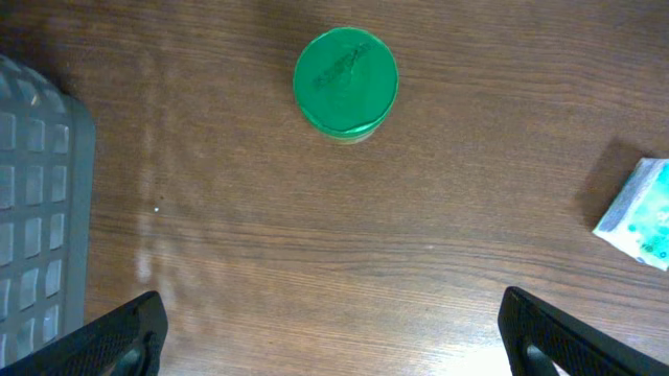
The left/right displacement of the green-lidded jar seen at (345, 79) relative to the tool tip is 0.3 in right.
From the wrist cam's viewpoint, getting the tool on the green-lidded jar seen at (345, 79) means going up.
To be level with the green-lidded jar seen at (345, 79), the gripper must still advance 5.8 in.
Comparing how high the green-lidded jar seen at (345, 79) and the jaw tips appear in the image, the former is higher.
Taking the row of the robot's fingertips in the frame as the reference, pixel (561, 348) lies below it.
